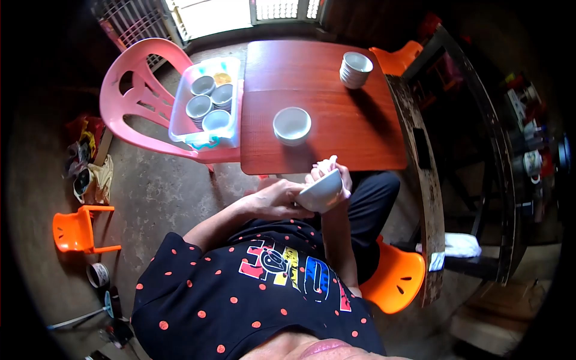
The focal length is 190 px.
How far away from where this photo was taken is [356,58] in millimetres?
488

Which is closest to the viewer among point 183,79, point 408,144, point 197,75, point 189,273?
point 189,273

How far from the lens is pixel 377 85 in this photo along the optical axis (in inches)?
24.59

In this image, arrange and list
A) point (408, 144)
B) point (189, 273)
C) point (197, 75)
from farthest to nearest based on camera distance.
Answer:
point (408, 144), point (197, 75), point (189, 273)

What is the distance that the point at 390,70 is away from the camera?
1022 mm

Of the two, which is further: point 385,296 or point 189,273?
point 385,296

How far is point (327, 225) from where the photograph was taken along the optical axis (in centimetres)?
37.3

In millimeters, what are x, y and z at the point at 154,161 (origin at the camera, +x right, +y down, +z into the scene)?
(-975, -131, 1085)

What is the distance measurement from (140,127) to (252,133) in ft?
4.25

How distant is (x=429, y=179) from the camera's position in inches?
23.73

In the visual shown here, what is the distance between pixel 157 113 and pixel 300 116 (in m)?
0.53

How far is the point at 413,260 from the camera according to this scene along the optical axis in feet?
2.02

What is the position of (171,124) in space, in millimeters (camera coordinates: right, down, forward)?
(-380, -178, 495)

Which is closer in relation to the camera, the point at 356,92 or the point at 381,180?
the point at 381,180

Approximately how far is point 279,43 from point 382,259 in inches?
42.55

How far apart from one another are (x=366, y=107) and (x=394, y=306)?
798 mm

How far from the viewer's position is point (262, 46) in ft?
2.04

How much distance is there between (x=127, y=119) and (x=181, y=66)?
1.16 metres

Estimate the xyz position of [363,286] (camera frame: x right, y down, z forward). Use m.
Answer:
(0.358, 0.513, 0.715)

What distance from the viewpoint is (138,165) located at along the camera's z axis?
1048 millimetres

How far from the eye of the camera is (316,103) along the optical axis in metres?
0.60

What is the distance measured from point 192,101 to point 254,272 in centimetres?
60.1

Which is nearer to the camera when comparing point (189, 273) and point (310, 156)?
point (189, 273)
